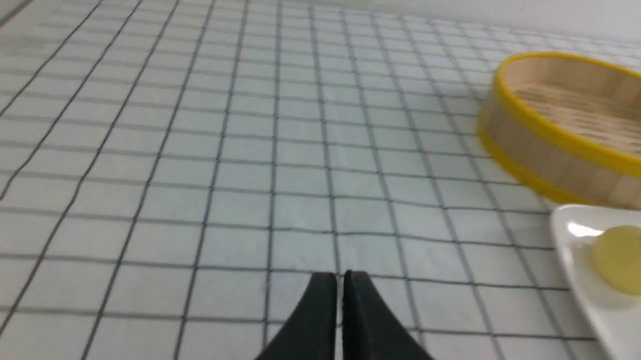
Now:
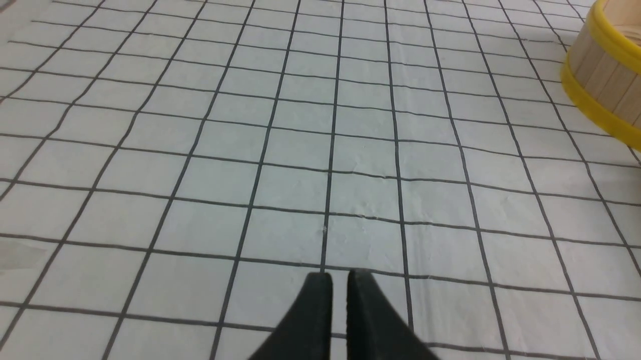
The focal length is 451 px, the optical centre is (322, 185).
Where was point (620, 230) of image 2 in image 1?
[532, 273]
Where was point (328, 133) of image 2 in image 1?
[267, 193]
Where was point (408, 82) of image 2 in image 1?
[341, 140]
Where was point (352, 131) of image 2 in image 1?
[289, 190]
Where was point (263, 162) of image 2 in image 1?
[204, 225]
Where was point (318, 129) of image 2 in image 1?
[257, 189]
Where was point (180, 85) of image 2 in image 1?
[119, 151]
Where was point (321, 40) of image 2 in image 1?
[258, 101]
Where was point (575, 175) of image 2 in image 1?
[491, 224]
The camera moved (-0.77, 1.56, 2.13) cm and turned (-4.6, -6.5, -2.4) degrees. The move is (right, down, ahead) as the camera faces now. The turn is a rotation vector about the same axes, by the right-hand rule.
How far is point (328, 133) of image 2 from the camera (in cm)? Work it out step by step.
In image 1: (267, 193)
Lens distortion: small
With the camera's turn undone = (267, 193) rotated by (4.6, 6.5, 2.4) degrees = (319, 156)
Disparity in y = 156 - 133 = 23 px
Pixels from centre = 156 - 185 = -29 px
Depth = (focal length · move down - pixels from centre · move ahead) / disparity = (451 · 1.56 - (-29) · 2.13) / 23 = (703.56 - (-61.77)) / 23 = 765.33 / 23 = 33.3 cm
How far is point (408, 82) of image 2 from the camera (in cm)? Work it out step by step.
In image 1: (341, 140)
Lens distortion: small
With the camera's turn undone = (341, 140) rotated by (4.6, 6.5, 2.4) degrees = (396, 104)
Disparity in y = 104 - 82 = 22 px
Pixels from centre = 104 - 185 = -81 px
Depth = (focal length · move down - pixels from centre · move ahead) / disparity = (451 · 1.56 - (-81) · 2.13) / 22 = (703.56 - (-172.53)) / 22 = 876.09 / 22 = 39.8 cm
